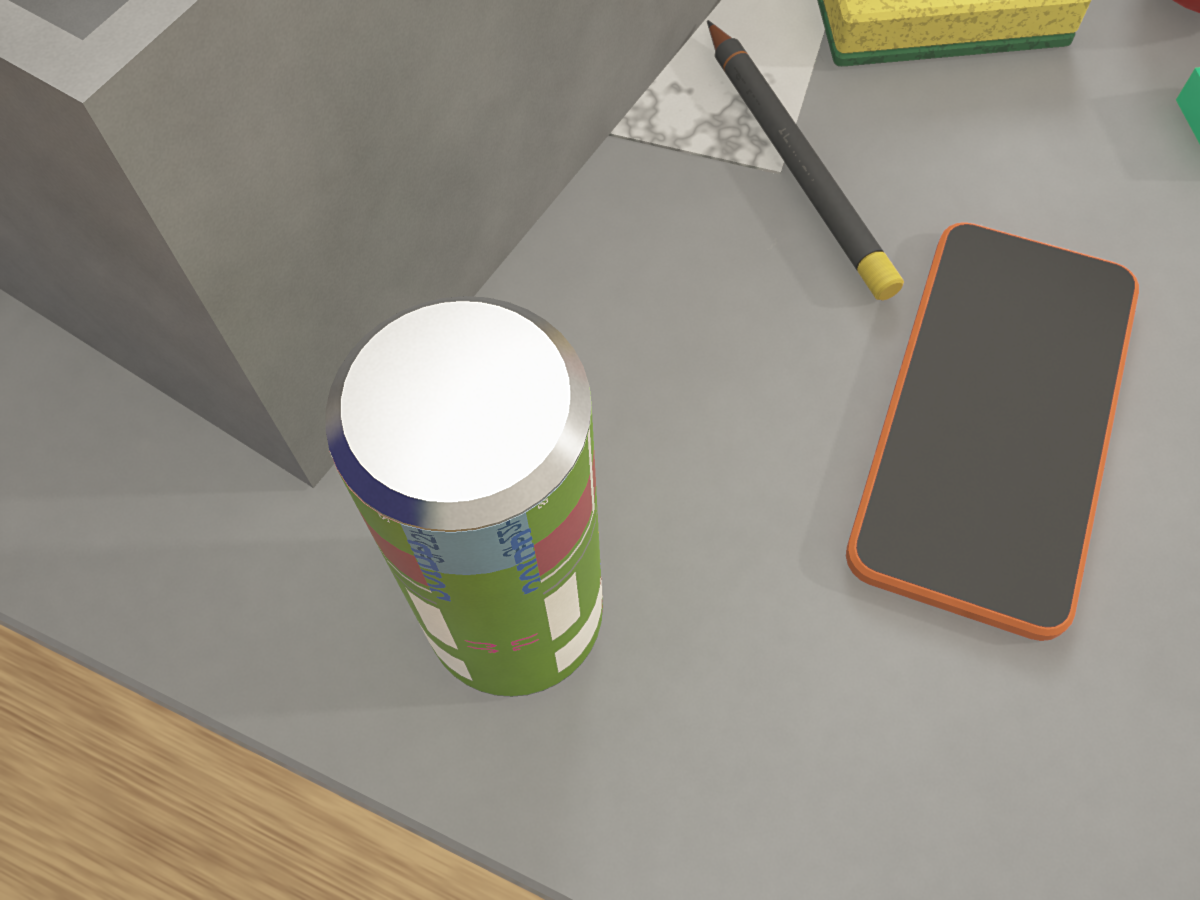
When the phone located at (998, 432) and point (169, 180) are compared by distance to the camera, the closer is point (169, 180).
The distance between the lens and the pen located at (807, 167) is 39.8 cm.
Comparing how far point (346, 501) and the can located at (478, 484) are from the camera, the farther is point (346, 501).
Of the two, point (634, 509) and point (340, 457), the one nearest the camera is point (340, 457).
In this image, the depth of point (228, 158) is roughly 24.6 cm.
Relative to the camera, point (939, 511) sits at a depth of 34.2 cm.
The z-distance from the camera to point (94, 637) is 33.8 cm.
